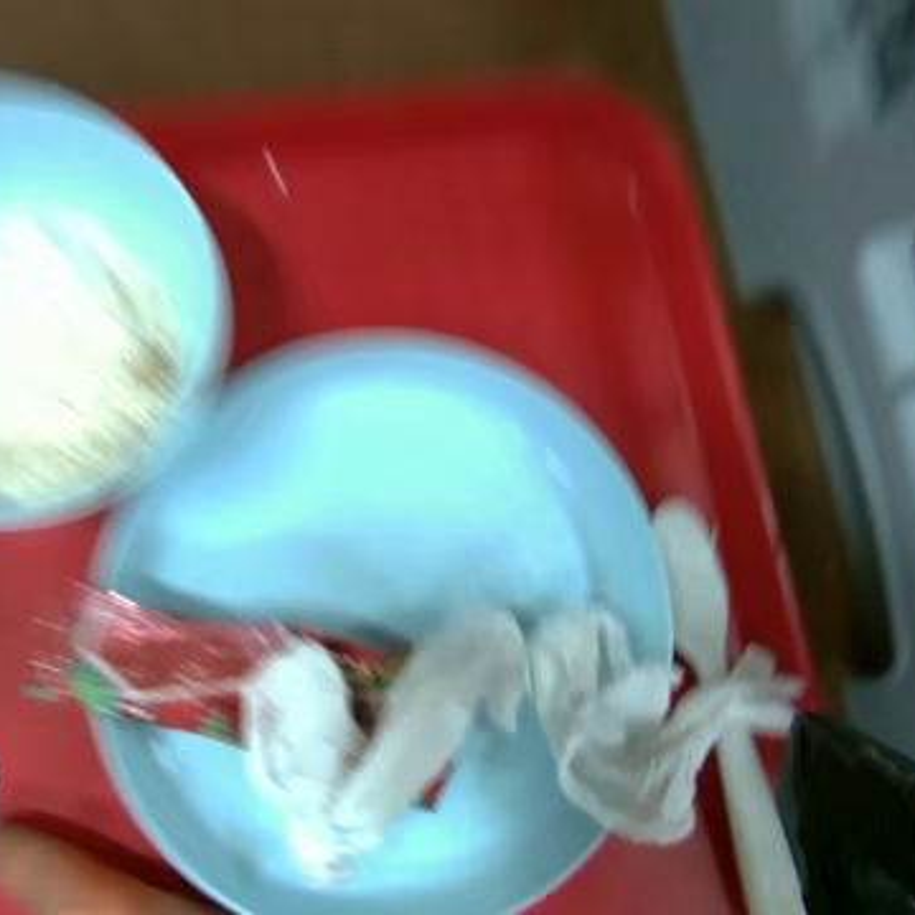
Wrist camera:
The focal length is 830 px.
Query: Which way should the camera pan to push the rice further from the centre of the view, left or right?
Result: Right
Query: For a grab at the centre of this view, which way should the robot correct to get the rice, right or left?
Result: Left
